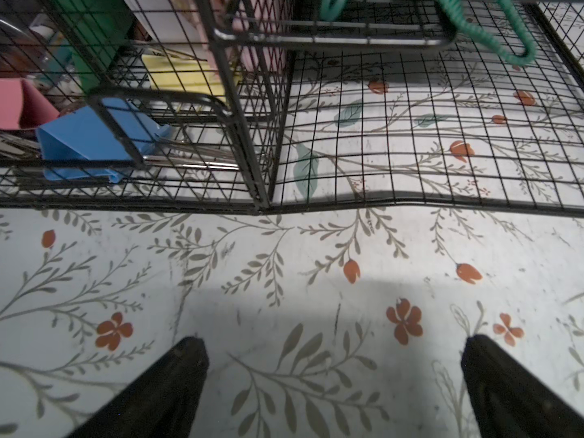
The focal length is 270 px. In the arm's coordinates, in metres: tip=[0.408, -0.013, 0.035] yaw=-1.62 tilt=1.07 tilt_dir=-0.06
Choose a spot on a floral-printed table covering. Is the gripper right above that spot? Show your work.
Floral-printed table covering: at (335, 307)
Going straight down, the gripper lands at: (331, 355)
Offset right in the picture ≈ 0.002 m
Offset up in the picture ≈ 0.018 m
Picture right, in the arm's axes = (cos(yaw), sin(yaw)) = (cos(-1.62), sin(-1.62)) = (-0.049, -0.999)
Picture up, in the arm's axes = (-sin(yaw), cos(yaw)) = (0.999, -0.049)
Move = offset right * picture right + offset up * picture up = 0.002 * (-0.049, -0.999) + 0.018 * (0.999, -0.049) = (0.018, -0.003) m
New position = tip + move = (0.408, -0.013) + (0.018, -0.003) = (0.426, -0.016) m
Length of the move = sqrt(0.018^2 + (-0.003)^2) = 0.018 m
Lined up (within 0.02 m)? 0.018 < 0.02, so yes
